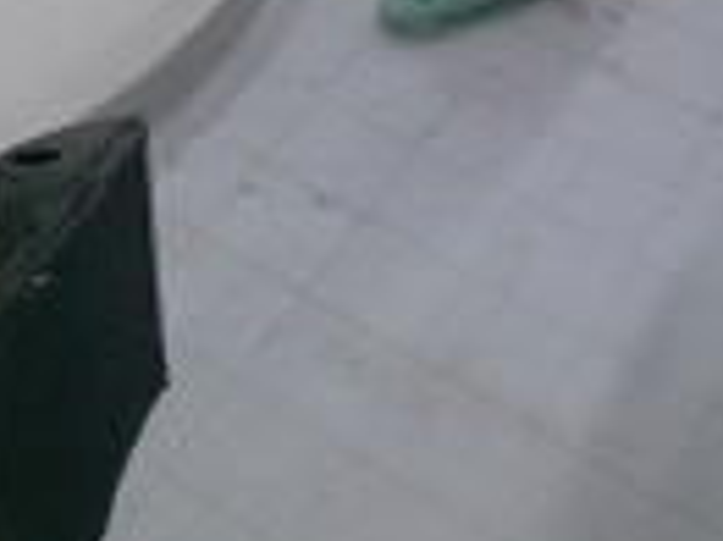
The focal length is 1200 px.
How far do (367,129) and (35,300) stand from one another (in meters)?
0.157

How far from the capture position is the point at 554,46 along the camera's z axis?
247 millimetres

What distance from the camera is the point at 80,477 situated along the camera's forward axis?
90 millimetres

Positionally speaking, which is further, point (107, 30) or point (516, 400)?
point (107, 30)

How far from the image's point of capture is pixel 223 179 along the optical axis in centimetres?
22.9

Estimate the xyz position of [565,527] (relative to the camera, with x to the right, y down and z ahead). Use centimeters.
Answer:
(3.3, 4.0, 19.3)

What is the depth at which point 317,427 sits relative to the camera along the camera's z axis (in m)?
0.202

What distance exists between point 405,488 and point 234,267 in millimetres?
51

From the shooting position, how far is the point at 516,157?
0.231m

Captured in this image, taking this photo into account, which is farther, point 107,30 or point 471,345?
point 107,30

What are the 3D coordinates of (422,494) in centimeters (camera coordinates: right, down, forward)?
(1.0, 3.5, 19.6)

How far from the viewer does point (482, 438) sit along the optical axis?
20.1cm

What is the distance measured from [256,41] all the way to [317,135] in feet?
0.092

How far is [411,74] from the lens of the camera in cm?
24.3

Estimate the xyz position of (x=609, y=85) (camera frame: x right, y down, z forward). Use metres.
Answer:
(0.051, -0.038, 0.241)

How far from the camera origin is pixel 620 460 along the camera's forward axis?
0.199 meters

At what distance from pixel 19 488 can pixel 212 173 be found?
0.500 ft

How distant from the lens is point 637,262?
21.8 centimetres

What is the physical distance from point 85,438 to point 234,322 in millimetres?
121

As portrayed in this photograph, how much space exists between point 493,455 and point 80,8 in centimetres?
12.0
